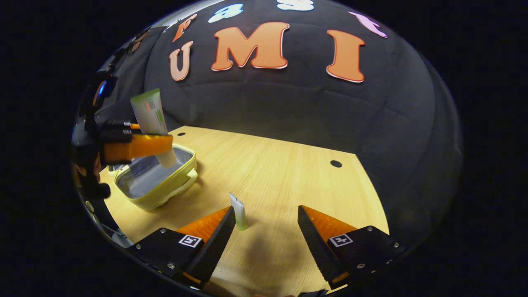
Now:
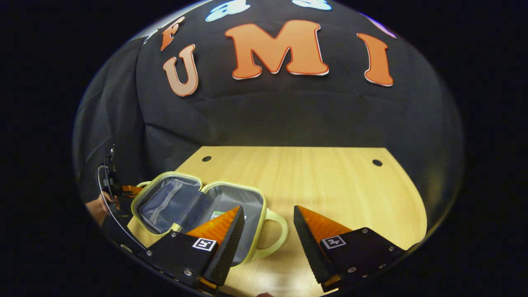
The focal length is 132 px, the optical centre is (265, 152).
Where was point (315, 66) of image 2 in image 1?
[275, 60]
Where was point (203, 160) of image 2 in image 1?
[178, 134]
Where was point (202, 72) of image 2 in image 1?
[193, 63]
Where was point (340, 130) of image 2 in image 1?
[298, 122]
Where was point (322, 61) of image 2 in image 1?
[282, 56]
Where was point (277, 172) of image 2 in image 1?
[225, 150]
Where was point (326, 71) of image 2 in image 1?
[284, 65]
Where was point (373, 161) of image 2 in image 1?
[331, 161]
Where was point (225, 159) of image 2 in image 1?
[195, 136]
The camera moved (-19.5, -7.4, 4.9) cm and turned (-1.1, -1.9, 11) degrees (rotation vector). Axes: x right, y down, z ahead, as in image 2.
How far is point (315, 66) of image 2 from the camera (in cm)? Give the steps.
Same point in image 1: (275, 60)
Lens distortion: too large to triangulate
Depth ≈ 34.4 cm
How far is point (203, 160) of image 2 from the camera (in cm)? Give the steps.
Same point in image 1: (178, 134)
Lens distortion: too large to triangulate
Depth ≈ 64.0 cm
